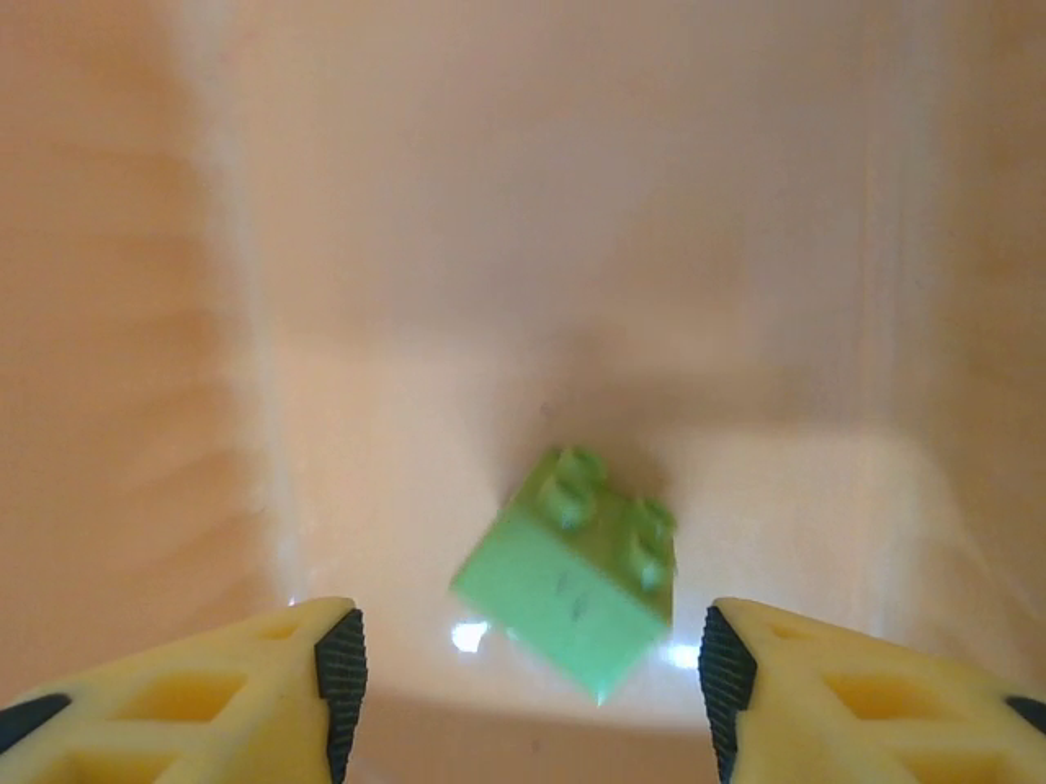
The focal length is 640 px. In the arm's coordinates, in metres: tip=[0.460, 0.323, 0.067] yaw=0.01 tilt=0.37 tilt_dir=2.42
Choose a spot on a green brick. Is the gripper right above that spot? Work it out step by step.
Green brick: at (572, 570)
Spot straight below the gripper: (543, 604)
Error right in the picture ≈ 0.004 m
Error up in the picture ≈ 0.006 m
Picture right, in the arm's axes = (cos(yaw), sin(yaw)) = (cos(0.01), sin(0.01)) = (1.000, 0.010)
Picture up, in the arm's axes = (-sin(yaw), cos(yaw)) = (-0.010, 1.000)
Move = error right · picture right + error up · picture up = 0.004 · (1.000, 0.010) + 0.006 · (-0.010, 1.000) = (0.004, 0.006) m
Goal = tip + move = (0.460, 0.323) + (0.004, 0.006) = (0.464, 0.329) m
Distance to move = √(0.004² + 0.006²) = 0.007 m
Lined up (within 0.02 m)? 0.007 < 0.02, so yes
